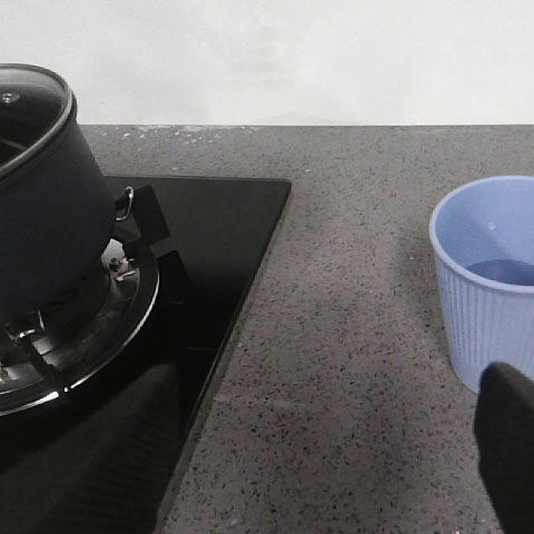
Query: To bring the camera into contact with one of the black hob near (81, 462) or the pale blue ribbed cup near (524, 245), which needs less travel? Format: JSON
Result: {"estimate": "the black hob"}
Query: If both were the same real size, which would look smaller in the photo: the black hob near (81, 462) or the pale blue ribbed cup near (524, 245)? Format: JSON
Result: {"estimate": "the pale blue ribbed cup"}
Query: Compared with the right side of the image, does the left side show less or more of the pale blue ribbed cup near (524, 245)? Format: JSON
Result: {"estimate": "less"}
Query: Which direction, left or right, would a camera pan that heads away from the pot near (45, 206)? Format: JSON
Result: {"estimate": "right"}
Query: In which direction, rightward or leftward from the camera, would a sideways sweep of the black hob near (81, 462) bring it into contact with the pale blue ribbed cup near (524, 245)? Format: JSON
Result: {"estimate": "rightward"}
